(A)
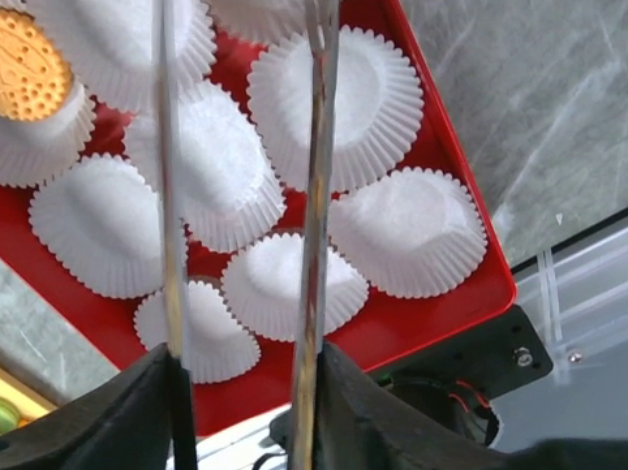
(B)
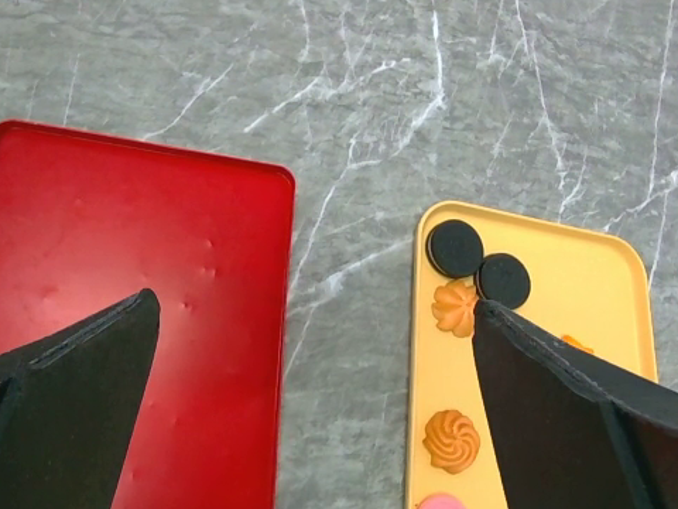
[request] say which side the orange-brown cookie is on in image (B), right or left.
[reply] right
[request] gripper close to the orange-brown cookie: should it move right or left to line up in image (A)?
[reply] left
